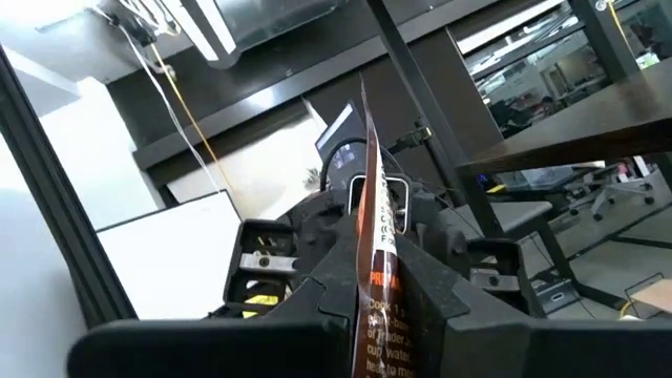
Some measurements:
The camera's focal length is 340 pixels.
Input: Tell me the distance from the viewpoint to point <39, 48>. Answer in metres.
Output: 2.51 m
Input: Which has the larger depth value, point <12, 102> or point <189, 137>?
Output: point <189, 137>
Input: What's the range from the camera to point <181, 62> (metres)?
Output: 3.11 m
Input: What is the distance between the camera and point <133, 278> (metres)?
Output: 2.27 m
Input: Q: distance between point <133, 278> and point <39, 48> (metres)?
Output: 1.87 m
